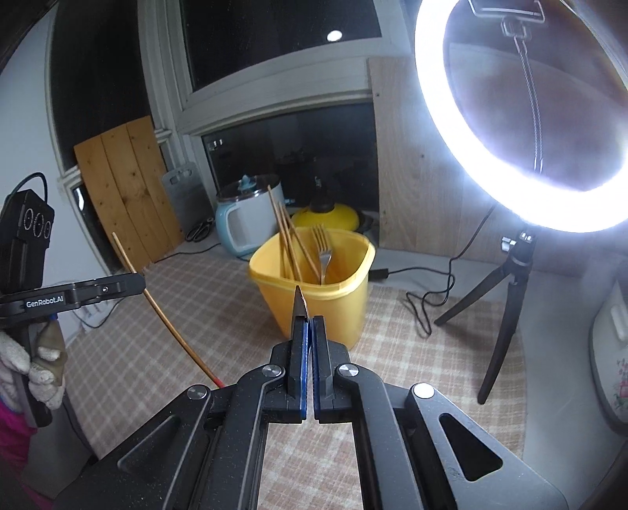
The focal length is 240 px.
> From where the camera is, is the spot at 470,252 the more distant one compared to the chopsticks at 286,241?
yes
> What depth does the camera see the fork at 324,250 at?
It's roughly 34.1 centimetres from the lens.
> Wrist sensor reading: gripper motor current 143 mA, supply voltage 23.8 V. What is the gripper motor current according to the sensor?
The gripper motor current is 143 mA.
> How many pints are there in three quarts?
Six pints
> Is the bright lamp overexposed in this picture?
Yes, the lamp is so bright that it shows up as plain white.
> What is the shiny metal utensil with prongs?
It is a fork.
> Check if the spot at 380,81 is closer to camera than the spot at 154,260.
yes
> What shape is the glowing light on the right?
It is shaped like a ring.
